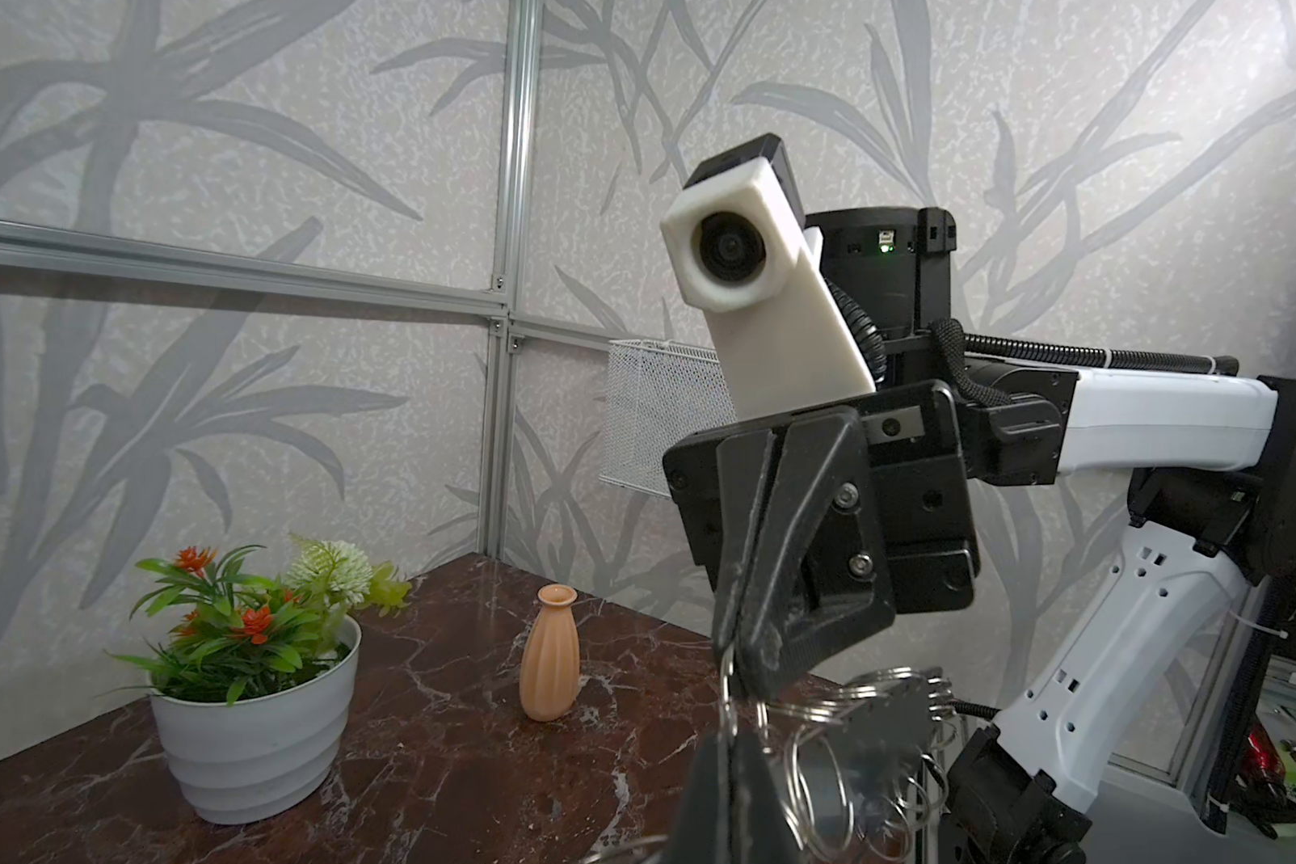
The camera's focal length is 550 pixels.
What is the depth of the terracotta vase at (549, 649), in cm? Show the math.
Real span ≈ 13.2 cm
Edge pixels: (549, 585), (549, 720)
Span in pixels = 720 − 585 = 135 px
Depth = focal length × real span ÷ span in pixels = 550 × 13.2 ÷ 135 = 53.8 cm
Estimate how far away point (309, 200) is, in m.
0.593
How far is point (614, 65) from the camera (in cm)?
77.2
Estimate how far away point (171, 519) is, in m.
0.538
